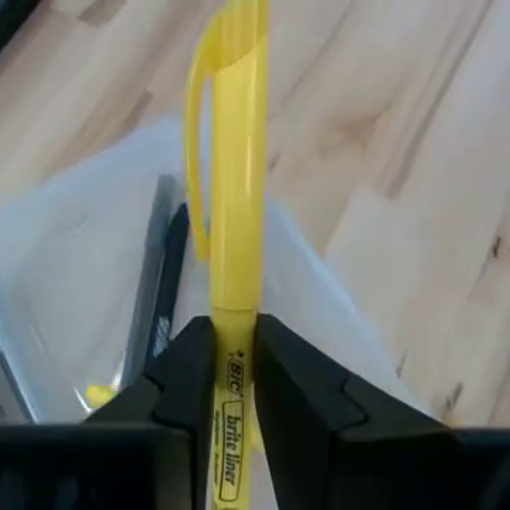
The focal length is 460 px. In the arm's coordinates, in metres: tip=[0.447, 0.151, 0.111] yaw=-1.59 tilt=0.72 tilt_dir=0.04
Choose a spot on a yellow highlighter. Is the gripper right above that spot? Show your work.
Yellow highlighter: at (234, 170)
Where the gripper would land: (236, 340)
Gap right in the image: about 0.000 m
Gap up in the image: about 0.025 m
Image right, in the arm's axes = (cos(yaw), sin(yaw)) = (cos(-1.59), sin(-1.59)) = (-0.019, -1.000)
Image up, in the arm's axes = (-sin(yaw), cos(yaw)) = (1.000, -0.019)
Move = gap right * image right + gap up * image up = 0.000 * (-0.019, -1.000) + 0.025 * (1.000, -0.019) = (0.025, 0.000) m
Goal = tip + move = (0.447, 0.151) + (0.025, 0.000) = (0.472, 0.151) m
Distance to move = sqrt(0.025^2 + 0.000^2) = 0.025 m
Lined up (within 0.02 m)? 0.025 >= 0.02, so no
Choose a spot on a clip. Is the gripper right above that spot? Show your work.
Clip: at (220, 57)
Where the gripper would land: (236, 340)
Gap right in the image: about -0.003 m
Gap up in the image: about 0.042 m
Image right, in the arm's axes = (cos(yaw), sin(yaw)) = (cos(-1.59), sin(-1.59)) = (-0.019, -1.000)
Image up, in the arm's axes = (-sin(yaw), cos(yaw)) = (1.000, -0.019)
Move = gap right * image right + gap up * image up = -0.003 * (-0.019, -1.000) + 0.042 * (1.000, -0.019) = (0.042, 0.002) m
Goal = tip + move = (0.447, 0.151) + (0.042, 0.002) = (0.489, 0.153) m
Distance to move = sqrt(0.042^2 + 0.002^2) = 0.042 m
Lined up (within 0.02 m)? 0.042 >= 0.02, so no
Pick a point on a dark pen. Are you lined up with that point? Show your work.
Dark pen: at (163, 269)
Where the gripper would land: (236, 340)
Gap right in the image: about -0.029 m
Gap up in the image: about 0.051 m
Image right, in the arm's axes = (cos(yaw), sin(yaw)) = (cos(-1.59), sin(-1.59)) = (-0.019, -1.000)
Image up, in the arm's axes = (-sin(yaw), cos(yaw)) = (1.000, -0.019)
Move = gap right * image right + gap up * image up = -0.029 * (-0.019, -1.000) + 0.051 * (1.000, -0.019) = (0.052, 0.028) m
Goal = tip + move = (0.447, 0.151) + (0.052, 0.028) = (0.499, 0.179) m
Distance to move = sqrt(0.052^2 + 0.028^2) = 0.059 m
Lined up (within 0.02 m)? 0.059 >= 0.02, so no
